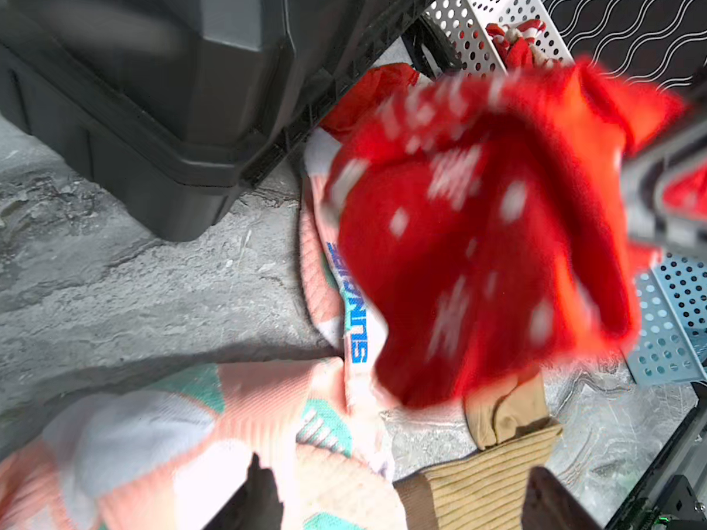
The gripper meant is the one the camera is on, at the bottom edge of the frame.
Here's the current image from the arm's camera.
Q: Are my finger tips less than 11 cm off from the tan ribbed sock @ [461, 498]? (Y/N)
A: N.
Q: gripper to the black toolbox @ [168, 55] move?? left right up down fwd back
A: 8.7 cm to the left / 8.8 cm up / 10.0 cm forward.
